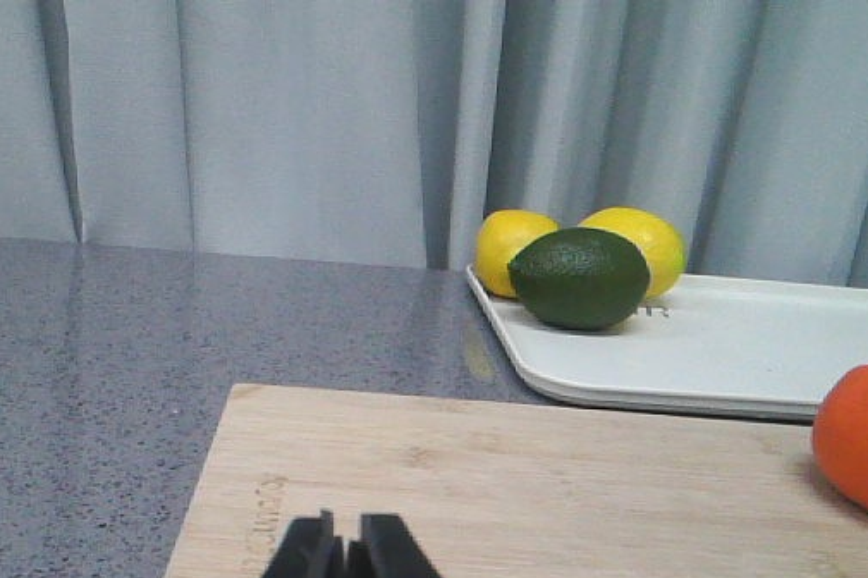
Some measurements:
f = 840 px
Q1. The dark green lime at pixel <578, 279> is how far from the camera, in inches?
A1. Roughly 20.4 in from the viewpoint.

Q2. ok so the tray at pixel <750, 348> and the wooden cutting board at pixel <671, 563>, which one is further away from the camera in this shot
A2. The tray lies farther out.

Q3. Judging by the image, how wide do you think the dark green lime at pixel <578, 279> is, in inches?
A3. Looks like 3.3 in.

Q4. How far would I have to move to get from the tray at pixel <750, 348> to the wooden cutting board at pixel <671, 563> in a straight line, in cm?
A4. approx 31.6 cm

